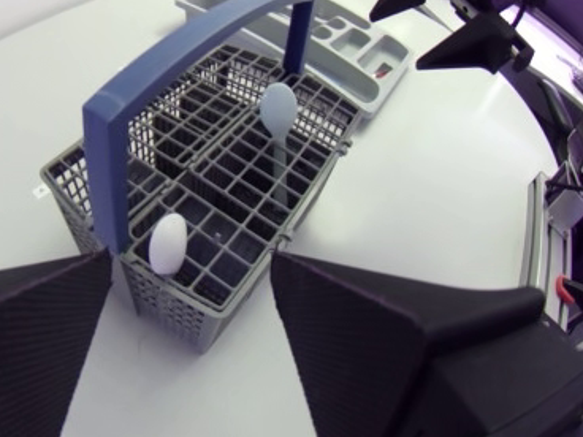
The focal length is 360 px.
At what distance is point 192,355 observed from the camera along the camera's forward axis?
0.877ft

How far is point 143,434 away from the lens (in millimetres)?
221

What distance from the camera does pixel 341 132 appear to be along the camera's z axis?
283mm

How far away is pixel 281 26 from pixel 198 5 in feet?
0.496

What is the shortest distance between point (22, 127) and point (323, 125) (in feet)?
1.151

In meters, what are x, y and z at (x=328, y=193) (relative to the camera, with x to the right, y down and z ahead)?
(0.042, -0.026, 0.398)

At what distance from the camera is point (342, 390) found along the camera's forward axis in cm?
7.3

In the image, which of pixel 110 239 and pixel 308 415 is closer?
pixel 110 239

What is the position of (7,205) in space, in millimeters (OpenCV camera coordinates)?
(-281, -5, 278)

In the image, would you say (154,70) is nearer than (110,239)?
Yes

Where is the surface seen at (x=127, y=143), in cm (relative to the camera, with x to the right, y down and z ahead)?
(-6.1, -2.8, 12.3)

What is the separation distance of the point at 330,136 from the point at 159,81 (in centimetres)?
17.1

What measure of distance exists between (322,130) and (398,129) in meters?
0.274

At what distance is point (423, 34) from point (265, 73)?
69.1cm

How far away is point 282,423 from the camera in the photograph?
0.257 meters

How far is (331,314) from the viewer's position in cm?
7.8

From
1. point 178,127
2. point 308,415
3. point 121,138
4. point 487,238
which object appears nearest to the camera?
point 121,138

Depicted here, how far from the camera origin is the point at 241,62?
29.2 cm

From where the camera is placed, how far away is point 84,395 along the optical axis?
0.726 feet

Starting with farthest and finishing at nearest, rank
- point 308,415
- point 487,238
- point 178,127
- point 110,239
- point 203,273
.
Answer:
point 487,238
point 308,415
point 178,127
point 203,273
point 110,239

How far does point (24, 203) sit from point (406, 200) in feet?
1.400

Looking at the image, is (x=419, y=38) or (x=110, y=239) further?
(x=419, y=38)

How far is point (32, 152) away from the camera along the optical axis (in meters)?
0.318
